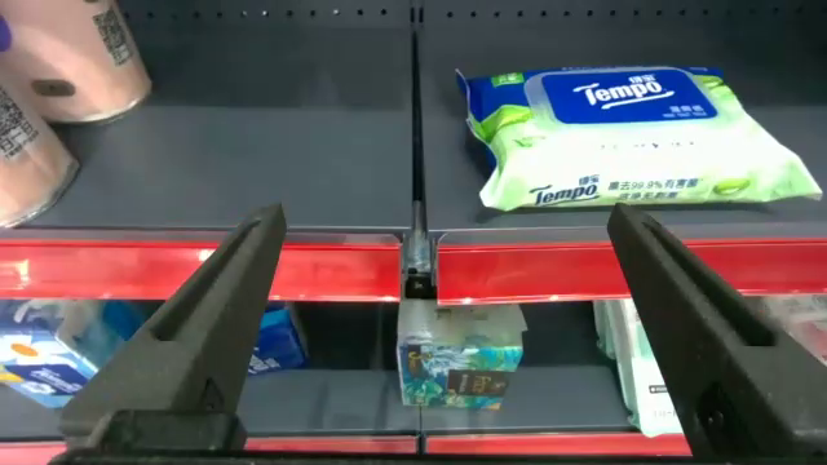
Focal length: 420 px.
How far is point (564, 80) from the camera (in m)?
0.292
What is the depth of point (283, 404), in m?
0.617
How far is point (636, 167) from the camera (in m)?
0.253
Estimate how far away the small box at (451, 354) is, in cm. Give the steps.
True size ~ 13.9 cm
Opposite edges: (397, 352), (520, 358)
Size in pixels = sqrt((520 - 397)**2 + (358 - 352)**2) = 123 px
Depth = focal length * true size / size in pixels = 420 * 13.9 / 123 = 47.5 cm
